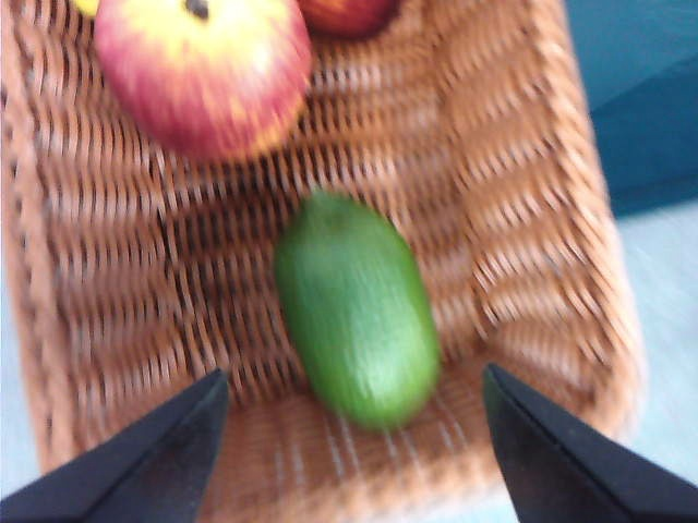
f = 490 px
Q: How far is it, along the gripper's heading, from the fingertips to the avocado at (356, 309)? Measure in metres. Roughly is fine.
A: 0.04 m from the fingertips.
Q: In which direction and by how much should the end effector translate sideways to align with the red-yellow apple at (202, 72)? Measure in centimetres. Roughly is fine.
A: Approximately 5 cm to the left.
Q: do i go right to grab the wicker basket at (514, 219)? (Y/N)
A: Y
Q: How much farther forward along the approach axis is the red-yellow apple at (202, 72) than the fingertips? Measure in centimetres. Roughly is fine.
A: The red-yellow apple at (202, 72) is 6 cm ahead.
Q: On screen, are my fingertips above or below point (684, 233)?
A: In the photo, the fingertips are below point (684, 233).
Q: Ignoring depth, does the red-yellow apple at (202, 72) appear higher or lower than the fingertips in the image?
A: The red-yellow apple at (202, 72) is higher in the image.
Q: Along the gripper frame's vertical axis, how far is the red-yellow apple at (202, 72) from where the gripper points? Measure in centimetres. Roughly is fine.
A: You'd move 7 cm up.
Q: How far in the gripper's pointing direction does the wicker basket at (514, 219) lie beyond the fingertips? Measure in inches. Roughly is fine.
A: 3 in from the fingertips.
